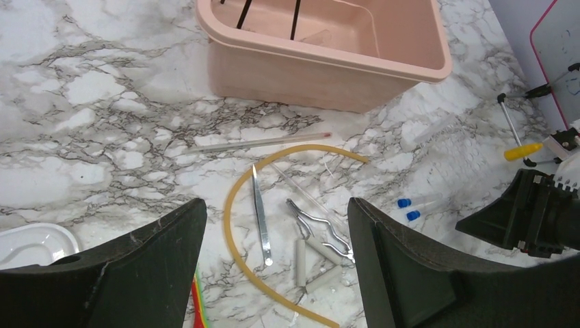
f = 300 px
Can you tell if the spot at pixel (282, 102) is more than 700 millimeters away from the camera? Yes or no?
no

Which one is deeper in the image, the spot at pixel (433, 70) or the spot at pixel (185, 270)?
Of the spot at pixel (185, 270) and the spot at pixel (433, 70), the more remote from the camera is the spot at pixel (433, 70).

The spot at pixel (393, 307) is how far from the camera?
The estimated depth of the spot at pixel (393, 307) from the camera is 87 millimeters.

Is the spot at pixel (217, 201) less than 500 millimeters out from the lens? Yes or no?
yes

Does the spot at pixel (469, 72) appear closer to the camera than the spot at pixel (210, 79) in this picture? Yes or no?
no

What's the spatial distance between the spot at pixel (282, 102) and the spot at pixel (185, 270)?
distance from the spot at pixel (282, 102) to the spot at pixel (185, 270) is roughly 328 millimeters

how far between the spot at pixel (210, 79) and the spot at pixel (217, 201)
The actual distance between the spot at pixel (210, 79) and the spot at pixel (217, 201) is close to 150 millimeters.

